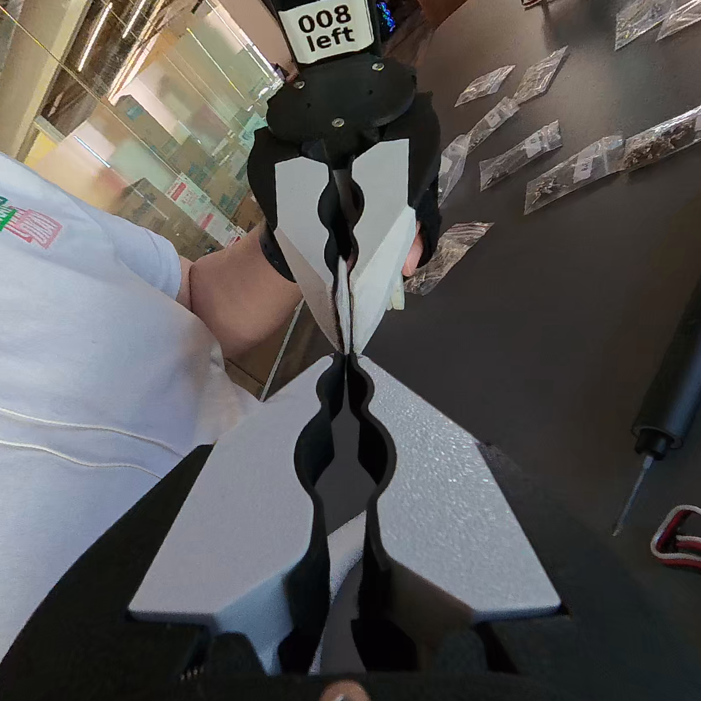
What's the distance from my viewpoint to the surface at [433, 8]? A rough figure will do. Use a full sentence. The picture puts the surface at [433, 8] at a depth of 347 cm.
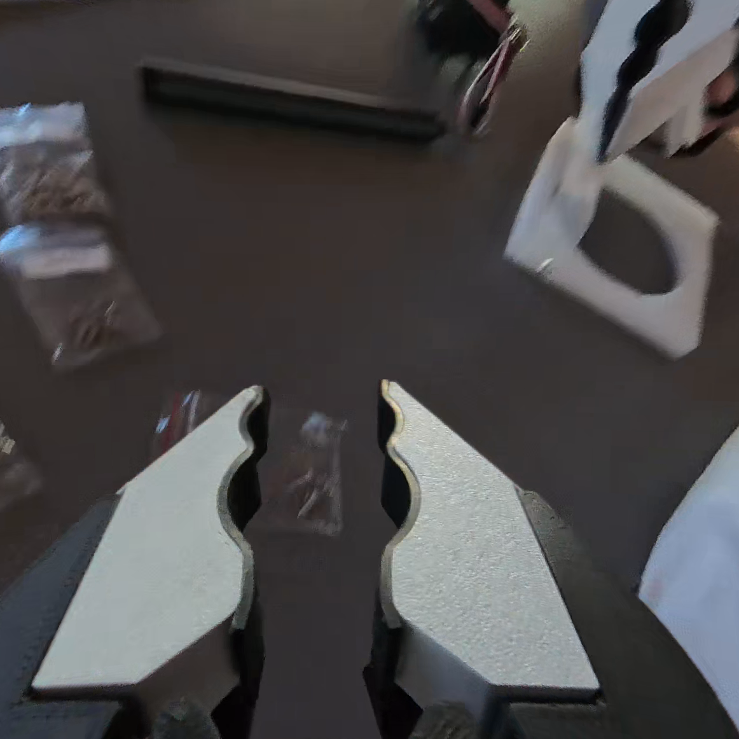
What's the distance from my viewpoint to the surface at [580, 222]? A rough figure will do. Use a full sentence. The picture puts the surface at [580, 222] at a depth of 32 cm.
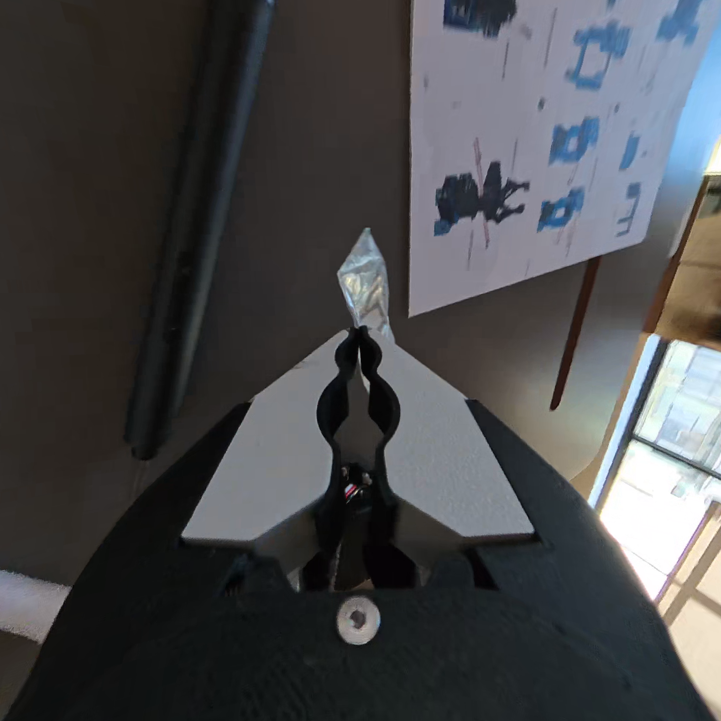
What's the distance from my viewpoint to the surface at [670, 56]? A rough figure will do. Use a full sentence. The picture puts the surface at [670, 56] at a depth of 25 cm.
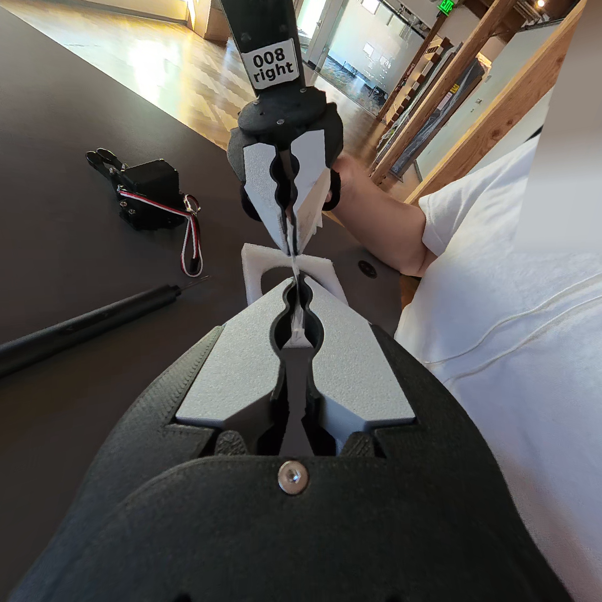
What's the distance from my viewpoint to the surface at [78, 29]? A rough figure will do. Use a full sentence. The picture puts the surface at [78, 29] at a depth of 259 cm.
